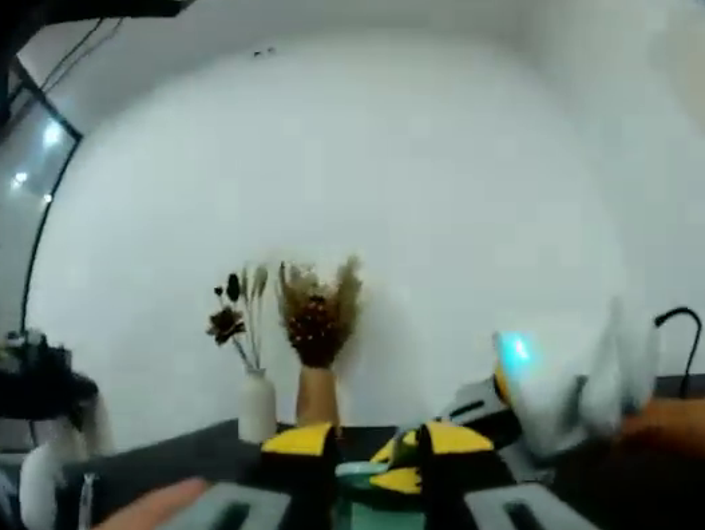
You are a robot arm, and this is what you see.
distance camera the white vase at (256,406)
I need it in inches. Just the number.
16.9

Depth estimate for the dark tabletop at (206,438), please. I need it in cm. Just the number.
38.5

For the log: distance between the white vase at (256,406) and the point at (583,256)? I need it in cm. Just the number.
91.6

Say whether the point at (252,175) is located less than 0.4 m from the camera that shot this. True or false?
False.

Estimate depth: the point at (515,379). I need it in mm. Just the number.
87

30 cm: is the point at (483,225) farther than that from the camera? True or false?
True.

